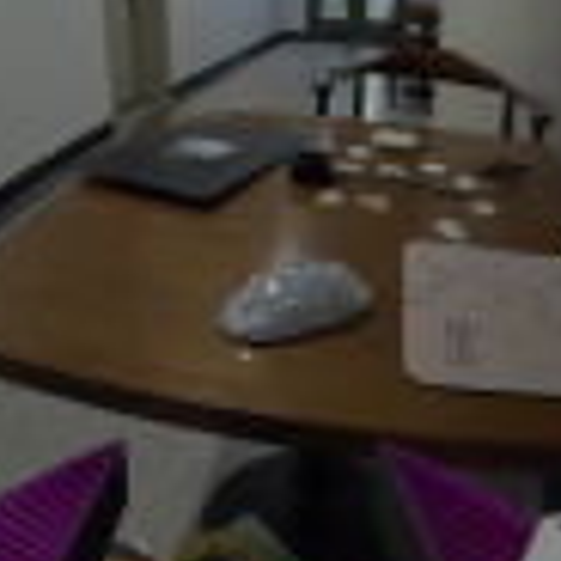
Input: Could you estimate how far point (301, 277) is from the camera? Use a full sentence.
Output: By my estimate, point (301, 277) is 42.9 cm from the camera.
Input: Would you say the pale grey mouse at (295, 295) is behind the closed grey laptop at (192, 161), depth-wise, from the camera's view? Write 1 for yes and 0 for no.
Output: 0
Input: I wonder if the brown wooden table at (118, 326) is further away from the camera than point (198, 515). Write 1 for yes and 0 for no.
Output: 0
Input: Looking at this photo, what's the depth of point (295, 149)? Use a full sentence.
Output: The z-distance from the camera to point (295, 149) is 77.4 cm.
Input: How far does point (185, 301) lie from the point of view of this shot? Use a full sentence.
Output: From the lens, point (185, 301) is about 44.8 cm away.
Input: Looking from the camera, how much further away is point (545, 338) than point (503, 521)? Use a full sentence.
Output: In this image, point (545, 338) is behind point (503, 521) by roughly 30.1 cm.
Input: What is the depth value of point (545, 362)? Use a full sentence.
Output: The camera is separated from point (545, 362) by 37.9 cm.
